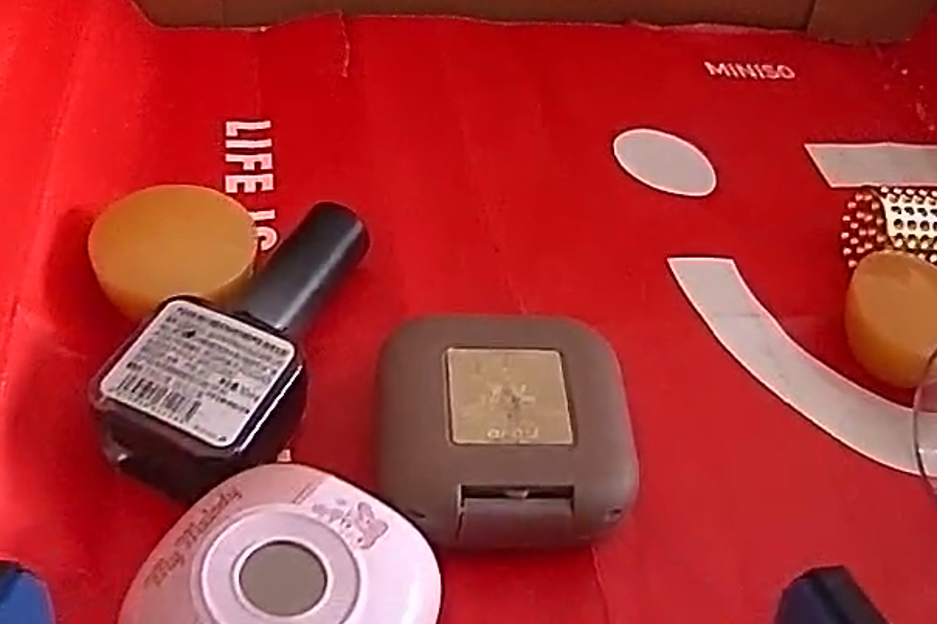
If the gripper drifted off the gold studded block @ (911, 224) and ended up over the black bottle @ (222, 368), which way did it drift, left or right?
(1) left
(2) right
(1)
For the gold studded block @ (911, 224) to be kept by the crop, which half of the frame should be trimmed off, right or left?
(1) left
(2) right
(1)
